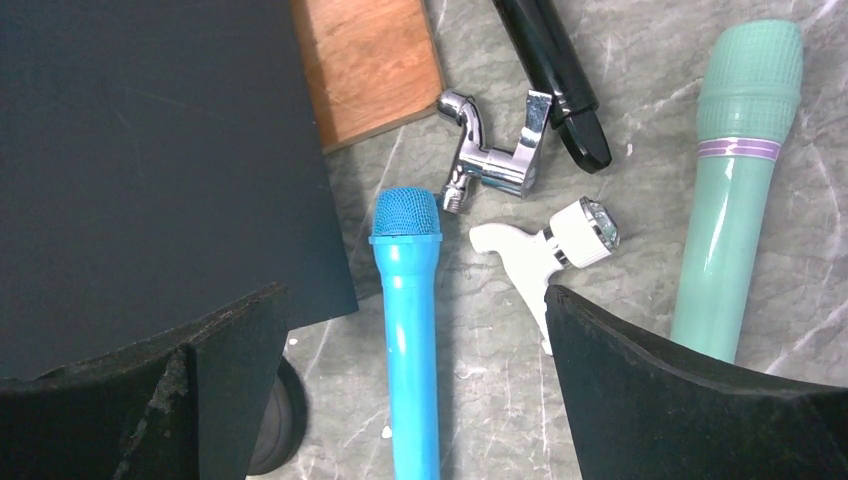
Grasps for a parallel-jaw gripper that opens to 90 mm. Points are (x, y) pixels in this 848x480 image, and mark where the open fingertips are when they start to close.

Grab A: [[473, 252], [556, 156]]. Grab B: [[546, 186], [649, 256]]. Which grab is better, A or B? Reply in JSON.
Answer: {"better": "B", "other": "blocked"}

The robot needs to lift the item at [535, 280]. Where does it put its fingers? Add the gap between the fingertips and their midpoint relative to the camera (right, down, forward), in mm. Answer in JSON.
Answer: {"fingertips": [[516, 308], [600, 195]], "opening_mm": 90, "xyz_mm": [81, 10, 279]}

